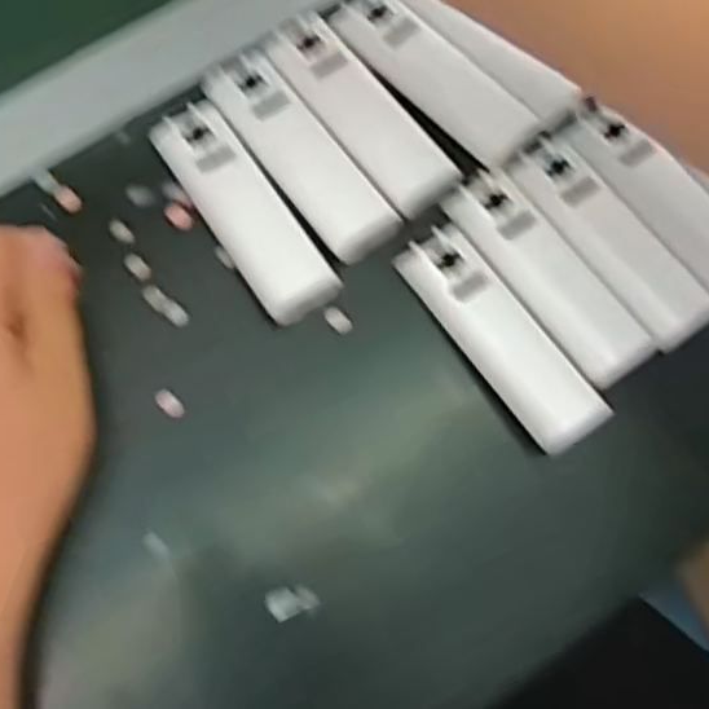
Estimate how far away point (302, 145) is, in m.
0.410
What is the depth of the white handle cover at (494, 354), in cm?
39.9
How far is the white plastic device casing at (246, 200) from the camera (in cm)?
41.1
